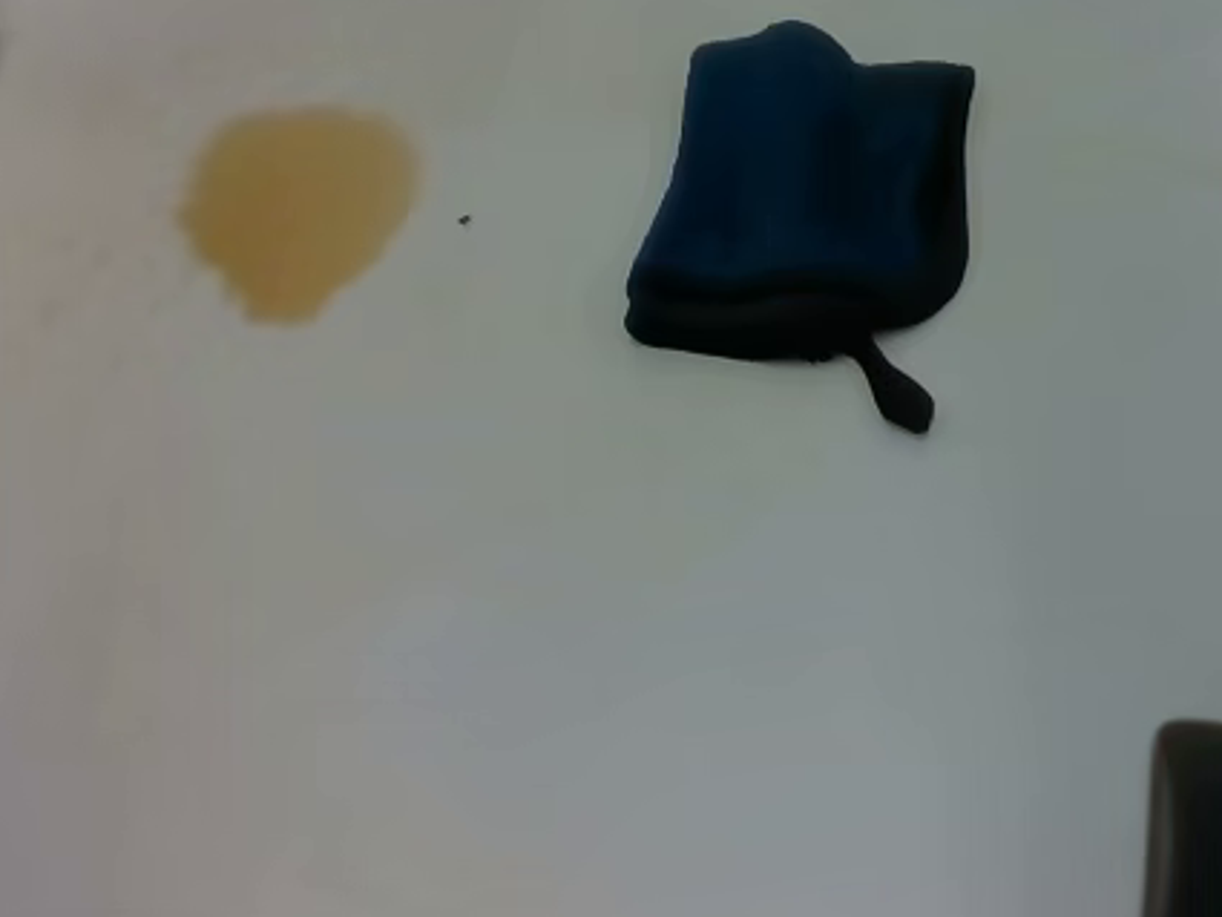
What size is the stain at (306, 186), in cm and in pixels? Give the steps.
Actual size ~ 7.9 cm
Edge pixels: (219, 268), (382, 115)
Apparent size = sqrt((382 - 219)**2 + (268 - 115)**2) = 224 px
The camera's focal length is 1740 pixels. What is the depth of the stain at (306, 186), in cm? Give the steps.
Depth = focal length * actual size / apparent size = 1740 * 7.9 / 224 = 61.4 cm
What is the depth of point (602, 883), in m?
0.467
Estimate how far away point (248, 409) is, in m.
0.560
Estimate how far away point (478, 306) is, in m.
0.575
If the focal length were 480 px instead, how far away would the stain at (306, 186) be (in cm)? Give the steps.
Depth = focal length * actual size / apparent size = 480 * 7.9 / 224 = 16.9 cm
